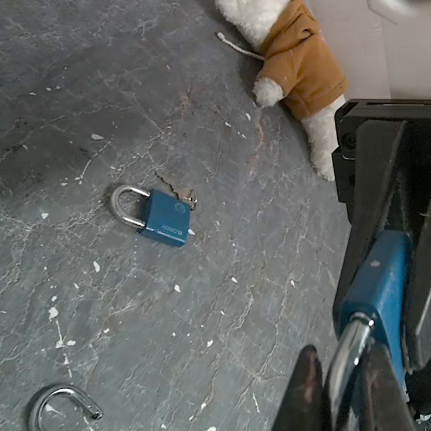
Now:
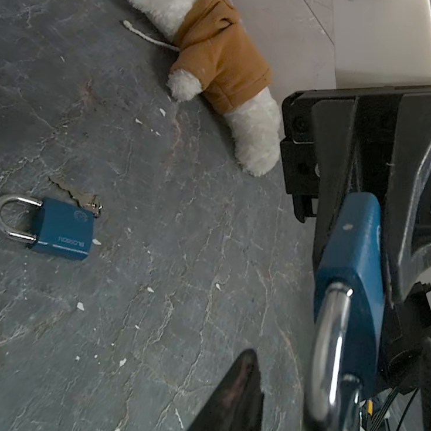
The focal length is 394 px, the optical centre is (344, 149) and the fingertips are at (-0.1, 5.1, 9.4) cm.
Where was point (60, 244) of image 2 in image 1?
[163, 231]
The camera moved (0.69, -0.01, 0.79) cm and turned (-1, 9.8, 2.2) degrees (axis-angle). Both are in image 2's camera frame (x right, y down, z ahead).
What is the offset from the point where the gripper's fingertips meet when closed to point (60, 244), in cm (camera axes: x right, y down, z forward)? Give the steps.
Same point in image 1: (163, 231)
Lens distortion: small
Corrected for the turn = (163, 231) rotated by (1, -9.8, -2.2) degrees = (78, 241)
Disparity in x = 78 - 60 = 18 px
Pixels from centre = 78 - 344 = -266 px
Depth = (focal length * move right - pixels from centre * move ahead) / disparity = (394 * 0.69 - (-266) * 0.79) / 18 = (271.86 - (-210.14)) / 18 = 482 / 18 = 26.8 cm
Right of the camera: about -19.3 cm
Down from the camera: about 6.1 cm
Offset = (right, down, depth) - fingertips = (-19.3, 6.1, 26.8) - (-0.1, 5.1, 9.4) = (-19.2, 1.0, 17.4) cm
If I closed now, would that point be between the fingertips? no
